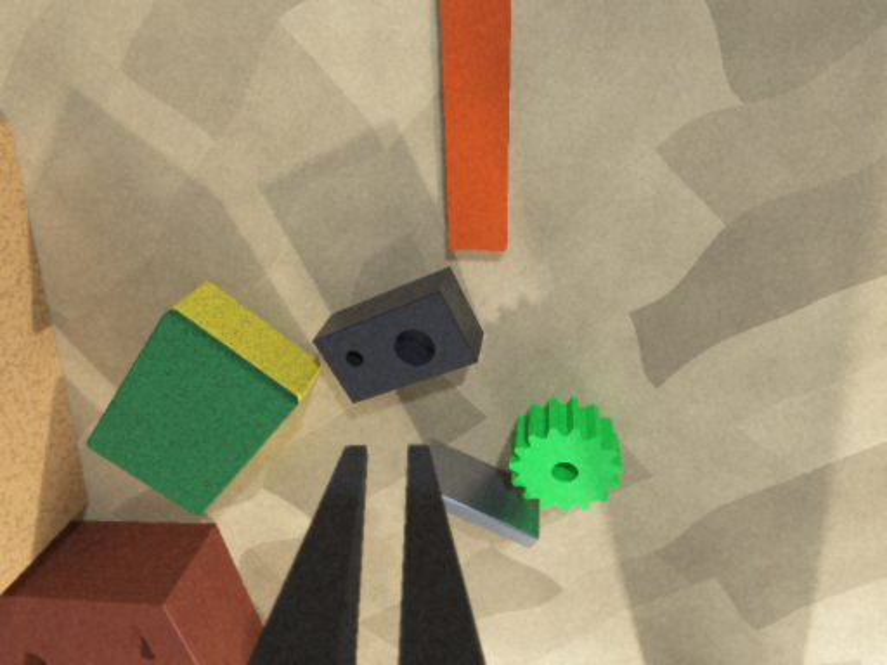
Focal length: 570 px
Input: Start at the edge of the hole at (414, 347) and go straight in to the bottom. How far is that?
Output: 1.0 cm.
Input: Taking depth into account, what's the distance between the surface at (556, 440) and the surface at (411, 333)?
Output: 7.8 cm.
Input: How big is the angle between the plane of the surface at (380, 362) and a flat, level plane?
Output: 0 deg.
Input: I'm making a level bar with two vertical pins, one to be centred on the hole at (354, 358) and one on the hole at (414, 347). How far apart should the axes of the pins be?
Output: 2.7 cm.
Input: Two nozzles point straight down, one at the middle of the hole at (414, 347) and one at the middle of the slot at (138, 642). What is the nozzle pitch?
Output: 24.7 cm.
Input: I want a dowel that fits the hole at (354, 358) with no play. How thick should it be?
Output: 0.8 cm.
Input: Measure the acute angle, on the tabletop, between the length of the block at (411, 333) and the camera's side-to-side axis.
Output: 27 deg.
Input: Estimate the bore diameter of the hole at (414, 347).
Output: 1.7 cm.
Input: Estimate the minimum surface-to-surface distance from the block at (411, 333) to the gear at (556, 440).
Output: 4.3 cm.
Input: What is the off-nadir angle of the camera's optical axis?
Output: 30 deg.
